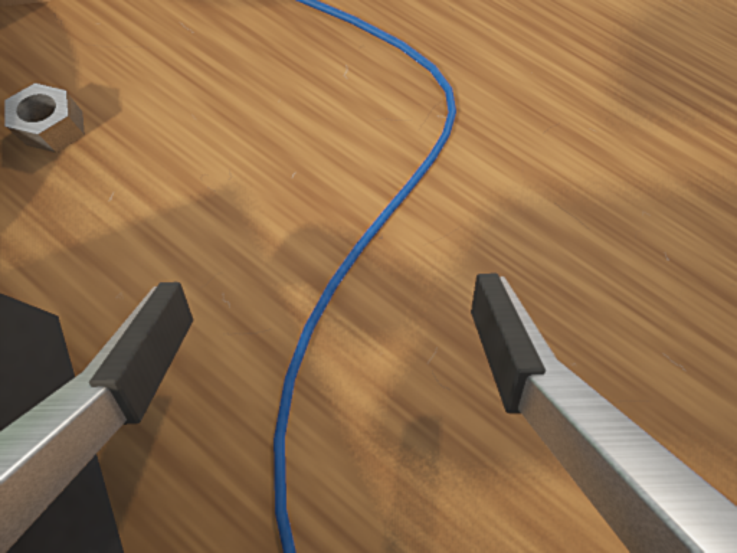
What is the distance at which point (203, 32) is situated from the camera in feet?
0.550

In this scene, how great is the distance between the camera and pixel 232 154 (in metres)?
0.148

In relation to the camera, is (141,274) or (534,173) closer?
(141,274)

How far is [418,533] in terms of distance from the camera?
0.111m

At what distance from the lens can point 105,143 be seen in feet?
0.478

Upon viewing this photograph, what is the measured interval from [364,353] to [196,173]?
8.8 cm

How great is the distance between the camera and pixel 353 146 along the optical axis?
154 millimetres

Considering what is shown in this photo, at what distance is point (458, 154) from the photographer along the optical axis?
15.6 centimetres

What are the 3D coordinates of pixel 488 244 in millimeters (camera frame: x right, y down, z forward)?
(43, -12, 144)

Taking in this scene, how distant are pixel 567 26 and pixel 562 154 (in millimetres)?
74

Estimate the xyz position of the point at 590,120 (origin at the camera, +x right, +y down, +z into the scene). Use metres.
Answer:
(0.093, -0.065, 0.168)

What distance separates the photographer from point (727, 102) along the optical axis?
178mm

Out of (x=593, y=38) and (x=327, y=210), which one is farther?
(x=593, y=38)

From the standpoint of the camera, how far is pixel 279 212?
0.142 m

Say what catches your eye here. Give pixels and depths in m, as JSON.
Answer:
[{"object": "nut", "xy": [39, 108], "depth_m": 0.143}]

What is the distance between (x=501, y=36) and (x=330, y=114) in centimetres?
9.0

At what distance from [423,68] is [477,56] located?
0.025 metres

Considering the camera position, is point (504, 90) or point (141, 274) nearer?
point (141, 274)
